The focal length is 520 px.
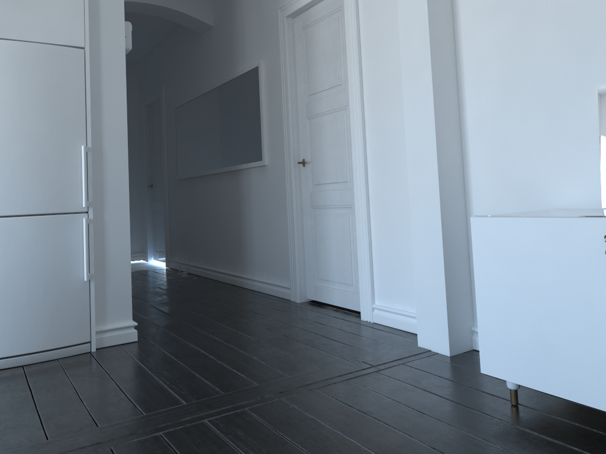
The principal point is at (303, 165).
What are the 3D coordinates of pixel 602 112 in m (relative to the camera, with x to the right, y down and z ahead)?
(1.25, -0.22, 2.18)

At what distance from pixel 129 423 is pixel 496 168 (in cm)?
202

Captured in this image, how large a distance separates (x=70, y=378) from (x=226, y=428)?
1091 mm

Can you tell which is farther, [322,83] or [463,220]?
[322,83]

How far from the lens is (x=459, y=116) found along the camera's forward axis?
2829 mm

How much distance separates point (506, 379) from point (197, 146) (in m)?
4.64

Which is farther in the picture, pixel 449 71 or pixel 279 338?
pixel 279 338

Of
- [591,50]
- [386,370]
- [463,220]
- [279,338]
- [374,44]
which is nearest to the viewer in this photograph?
[591,50]

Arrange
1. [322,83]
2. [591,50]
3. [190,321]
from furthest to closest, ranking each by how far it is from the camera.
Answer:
[322,83] → [190,321] → [591,50]

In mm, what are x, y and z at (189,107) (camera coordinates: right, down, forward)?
(-1369, -694, 6264)

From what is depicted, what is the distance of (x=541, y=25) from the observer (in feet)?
7.96

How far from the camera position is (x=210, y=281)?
5525 millimetres

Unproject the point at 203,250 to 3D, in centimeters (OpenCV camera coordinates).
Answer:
(-113, 98, 595)

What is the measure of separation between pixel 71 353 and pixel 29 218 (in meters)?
0.81

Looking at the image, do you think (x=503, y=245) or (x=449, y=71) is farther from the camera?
(x=449, y=71)

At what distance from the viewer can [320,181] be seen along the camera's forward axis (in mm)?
4058

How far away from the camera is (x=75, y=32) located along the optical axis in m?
3.13

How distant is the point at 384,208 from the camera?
3.36m

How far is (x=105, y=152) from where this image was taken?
324 centimetres

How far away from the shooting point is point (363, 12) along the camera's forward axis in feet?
11.6

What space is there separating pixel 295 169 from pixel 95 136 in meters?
1.62

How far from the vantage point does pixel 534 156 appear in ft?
8.07

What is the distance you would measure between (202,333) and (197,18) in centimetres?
351
